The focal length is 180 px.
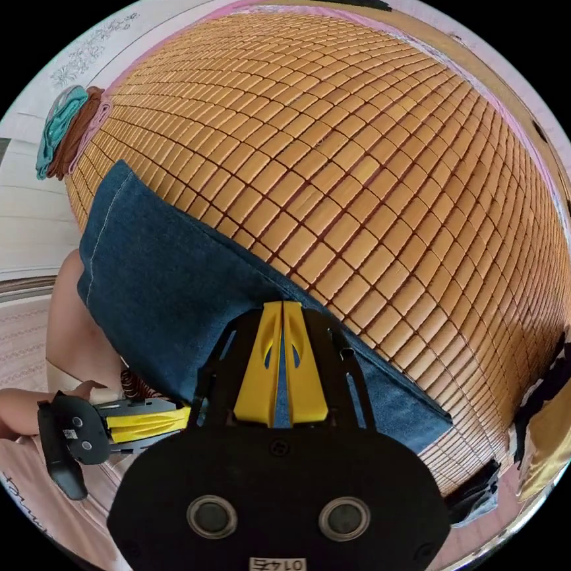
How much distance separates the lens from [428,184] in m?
0.154

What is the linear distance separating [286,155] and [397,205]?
4.92 inches

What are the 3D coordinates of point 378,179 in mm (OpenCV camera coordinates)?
(95, -112, 163)

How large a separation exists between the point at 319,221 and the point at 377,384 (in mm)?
176

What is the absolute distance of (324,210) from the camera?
0.565ft

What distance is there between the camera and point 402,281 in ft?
0.538

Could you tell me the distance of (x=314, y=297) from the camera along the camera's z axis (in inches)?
6.78

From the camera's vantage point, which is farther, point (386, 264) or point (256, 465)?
point (386, 264)

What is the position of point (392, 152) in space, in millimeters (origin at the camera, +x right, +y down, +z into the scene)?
(118, -150, 158)

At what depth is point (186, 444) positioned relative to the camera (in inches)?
1.49

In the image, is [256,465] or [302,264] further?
[302,264]

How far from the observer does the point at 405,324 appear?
0.164m

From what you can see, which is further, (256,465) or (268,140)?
(268,140)

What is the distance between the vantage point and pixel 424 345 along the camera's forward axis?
160mm

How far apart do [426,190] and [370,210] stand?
0.079 m

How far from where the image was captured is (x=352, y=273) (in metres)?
0.171

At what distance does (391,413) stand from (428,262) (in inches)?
6.78

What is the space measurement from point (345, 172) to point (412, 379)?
23.3 centimetres

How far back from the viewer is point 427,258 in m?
0.159

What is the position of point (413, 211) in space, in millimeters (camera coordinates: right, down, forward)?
(133, -80, 160)

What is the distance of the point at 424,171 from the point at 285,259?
0.629ft
